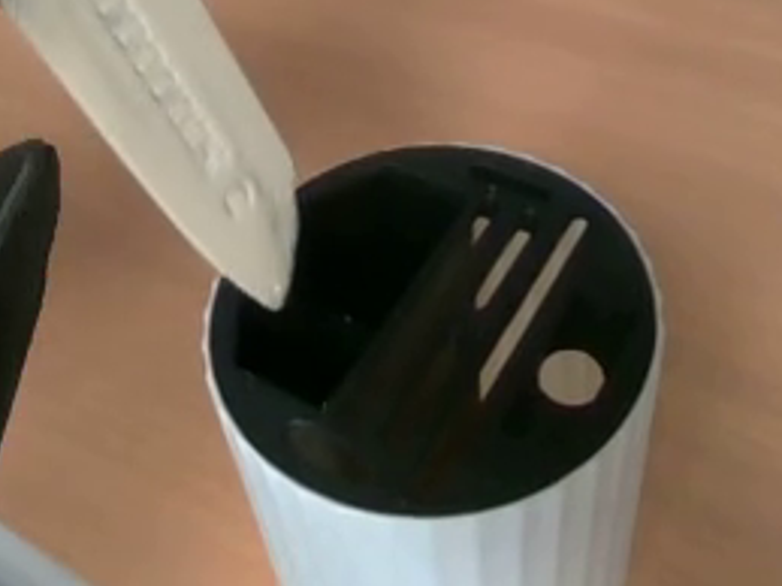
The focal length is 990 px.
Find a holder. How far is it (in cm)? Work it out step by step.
Pixel: (457, 511)
Opposite edges: (227, 428), (647, 428)
Size in pixels = 647 − 227 = 420 px
Physical size ≈ 12.3 cm
Depth = focal length × physical size ÷ size in pixels = 990 × 12.3 ÷ 420 = 29.0 cm
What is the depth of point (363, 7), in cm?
81.1
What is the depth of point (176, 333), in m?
0.59
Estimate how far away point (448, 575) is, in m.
0.30
